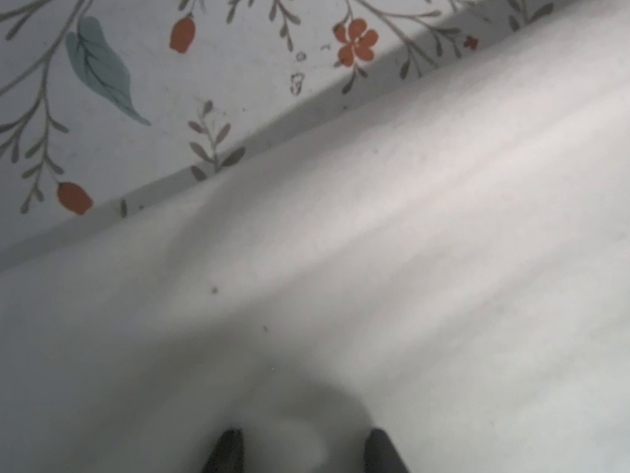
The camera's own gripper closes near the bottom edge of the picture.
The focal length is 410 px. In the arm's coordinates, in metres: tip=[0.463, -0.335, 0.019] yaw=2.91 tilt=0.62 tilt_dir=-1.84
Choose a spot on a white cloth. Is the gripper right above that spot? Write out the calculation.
White cloth: pixel (552, 266)
Spot straight below the gripper: (298, 452)
Offset right in the image ≈ 0.061 m
Offset up in the image ≈ 0.041 m
Image right, in the arm's axes = (cos(yaw), sin(yaw)) = (cos(2.91), sin(2.91)) = (-0.973, 0.230)
Image up, in the arm's axes = (-sin(yaw), cos(yaw)) = (-0.230, -0.973)
Move = offset right × image right + offset up × image up = 0.061 × (-0.973, 0.230) + 0.041 × (-0.230, -0.973) = (-0.069, -0.026) m
New position = tip + move = (0.463, -0.335) + (-0.069, -0.026) = (0.394, -0.361) m
Distance to move = √((-0.069)² + (-0.026)²) = 0.074 m
Lined up (within 0.02 m)? 0.074 ≥ 0.02, so no
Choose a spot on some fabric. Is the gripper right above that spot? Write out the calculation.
Fabric: pixel (18, 46)
Spot straight below the gripper: (298, 452)
Offset right in the image ≈ -0.077 m
Offset up in the image ≈ 0.098 m
Image right, in the arm's axes = (cos(yaw), sin(yaw)) = (cos(2.91), sin(2.91)) = (-0.973, 0.230)
Image up, in the arm's axes = (-sin(yaw), cos(yaw)) = (-0.230, -0.973)
Move = offset right × image right + offset up × image up = -0.077 × (-0.973, 0.230) + 0.098 × (-0.230, -0.973) = (0.052, -0.113) m
New position = tip + move = (0.463, -0.335) + (0.052, -0.113) = (0.515, -0.448) m
Distance to move = √(0.052² + (-0.113)²) = 0.124 m
Lined up (within 0.02 m)? 0.124 ≥ 0.02, so no
